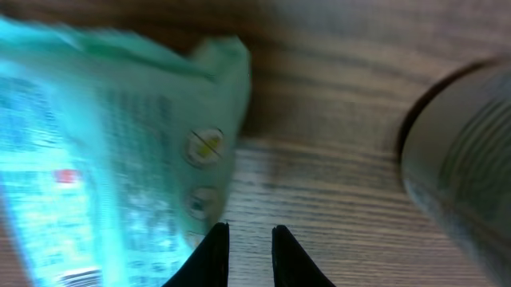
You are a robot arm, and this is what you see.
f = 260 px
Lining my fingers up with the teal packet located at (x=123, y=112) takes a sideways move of 0.033 m left.
